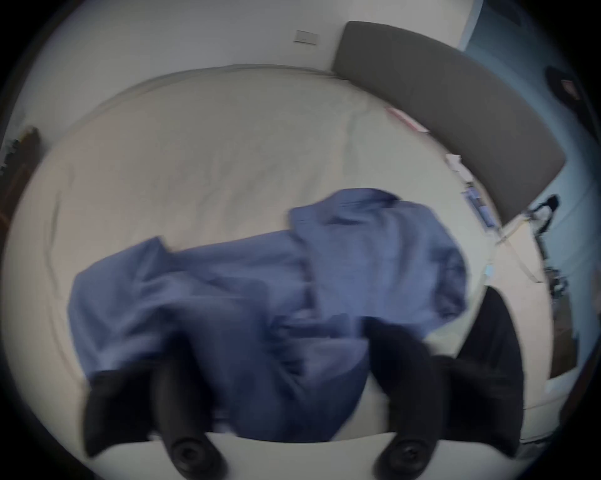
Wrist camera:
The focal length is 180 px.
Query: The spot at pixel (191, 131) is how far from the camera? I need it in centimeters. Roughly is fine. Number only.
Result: 24
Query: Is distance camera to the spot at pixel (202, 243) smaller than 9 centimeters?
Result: no
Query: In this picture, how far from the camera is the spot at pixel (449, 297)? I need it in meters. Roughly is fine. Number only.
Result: 0.15
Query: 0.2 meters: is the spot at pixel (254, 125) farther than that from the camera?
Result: yes
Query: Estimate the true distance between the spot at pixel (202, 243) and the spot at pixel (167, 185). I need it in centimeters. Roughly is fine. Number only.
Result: 11
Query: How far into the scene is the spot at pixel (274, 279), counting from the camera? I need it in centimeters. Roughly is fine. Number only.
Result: 15
